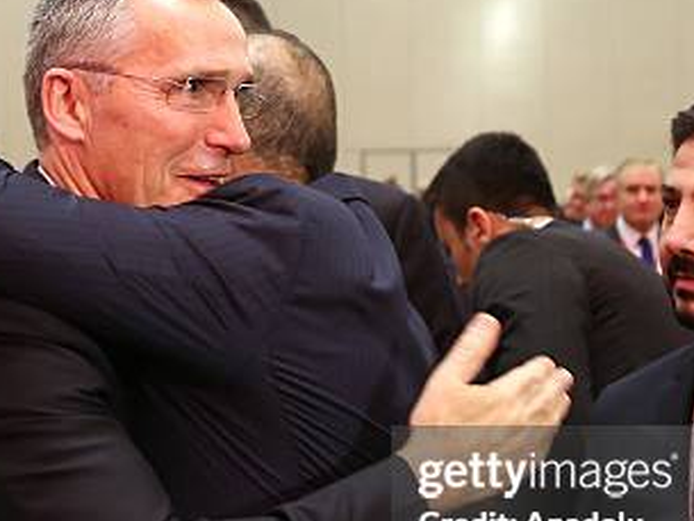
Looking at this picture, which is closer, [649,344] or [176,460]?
[176,460]

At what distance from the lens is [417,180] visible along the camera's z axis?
14916 millimetres

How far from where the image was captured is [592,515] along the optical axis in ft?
8.00

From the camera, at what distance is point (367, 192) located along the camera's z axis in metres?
3.44

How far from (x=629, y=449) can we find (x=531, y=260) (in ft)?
4.79

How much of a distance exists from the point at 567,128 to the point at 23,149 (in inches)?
190

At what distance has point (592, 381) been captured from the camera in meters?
3.87

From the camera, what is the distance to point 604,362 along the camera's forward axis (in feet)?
12.8

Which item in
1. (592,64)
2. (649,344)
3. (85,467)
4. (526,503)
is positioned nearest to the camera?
(85,467)

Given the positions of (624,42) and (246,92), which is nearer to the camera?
(246,92)

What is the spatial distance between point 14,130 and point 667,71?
19.1 ft

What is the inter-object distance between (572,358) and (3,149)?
11461 mm

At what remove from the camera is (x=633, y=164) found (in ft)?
29.3

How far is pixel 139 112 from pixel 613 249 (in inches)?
96.2

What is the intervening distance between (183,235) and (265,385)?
161 mm

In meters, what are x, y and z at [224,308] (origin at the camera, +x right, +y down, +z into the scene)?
(-0.11, 0.04, 1.55)

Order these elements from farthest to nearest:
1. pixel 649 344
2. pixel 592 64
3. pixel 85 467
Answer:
1. pixel 592 64
2. pixel 649 344
3. pixel 85 467

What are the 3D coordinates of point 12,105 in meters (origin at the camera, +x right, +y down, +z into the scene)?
(-2.94, -1.36, 14.71)

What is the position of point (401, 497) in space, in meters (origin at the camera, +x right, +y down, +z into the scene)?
(0.05, 0.22, 1.56)

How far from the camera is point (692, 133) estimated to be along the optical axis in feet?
8.37

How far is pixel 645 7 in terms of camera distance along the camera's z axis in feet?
49.9

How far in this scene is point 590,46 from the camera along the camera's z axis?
1516cm

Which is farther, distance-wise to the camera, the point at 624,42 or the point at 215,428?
the point at 624,42
